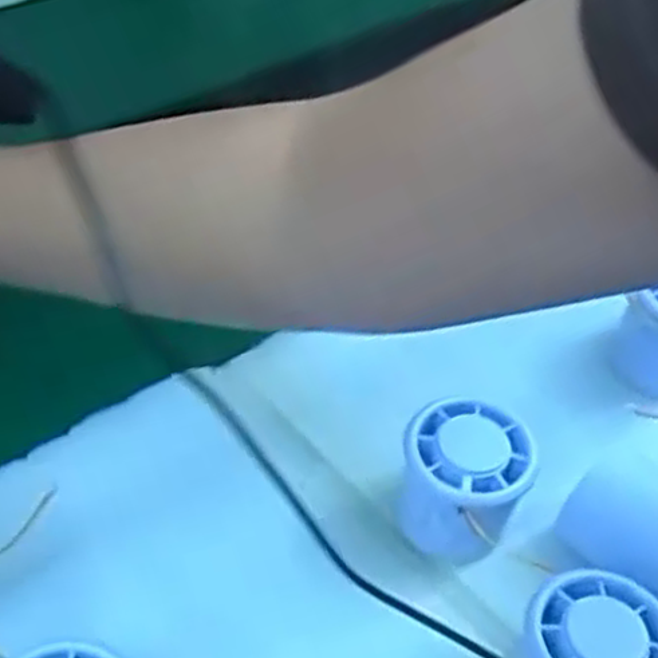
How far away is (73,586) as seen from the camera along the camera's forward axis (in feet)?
1.363

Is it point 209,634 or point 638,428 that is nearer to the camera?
point 209,634

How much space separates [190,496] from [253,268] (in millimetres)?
164

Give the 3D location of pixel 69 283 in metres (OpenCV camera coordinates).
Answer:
(-0.096, -0.017, 0.359)

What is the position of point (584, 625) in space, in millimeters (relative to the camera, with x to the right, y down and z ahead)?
(96, 111, 367)

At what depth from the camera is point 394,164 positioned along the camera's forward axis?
28.7 cm

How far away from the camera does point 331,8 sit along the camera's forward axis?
3.256 feet

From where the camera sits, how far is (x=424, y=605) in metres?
0.432

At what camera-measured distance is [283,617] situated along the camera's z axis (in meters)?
0.421

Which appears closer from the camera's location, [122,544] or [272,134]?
[272,134]

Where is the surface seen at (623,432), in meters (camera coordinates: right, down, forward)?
(0.144, 0.051, 0.485)

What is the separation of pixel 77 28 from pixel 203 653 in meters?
0.592

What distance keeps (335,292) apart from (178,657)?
183 millimetres

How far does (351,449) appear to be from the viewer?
0.488 m

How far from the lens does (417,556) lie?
0.447 metres

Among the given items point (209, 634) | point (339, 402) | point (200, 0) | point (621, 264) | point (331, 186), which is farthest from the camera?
point (200, 0)

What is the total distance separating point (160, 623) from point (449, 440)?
14.7cm

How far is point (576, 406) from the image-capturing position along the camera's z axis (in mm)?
495

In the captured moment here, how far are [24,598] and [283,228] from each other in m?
0.206

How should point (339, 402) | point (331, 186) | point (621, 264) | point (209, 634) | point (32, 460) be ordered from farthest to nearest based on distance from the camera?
point (339, 402) > point (32, 460) > point (209, 634) > point (331, 186) > point (621, 264)

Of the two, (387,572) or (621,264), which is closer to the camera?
(621,264)

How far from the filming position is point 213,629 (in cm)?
41.2

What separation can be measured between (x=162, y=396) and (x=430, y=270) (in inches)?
8.88
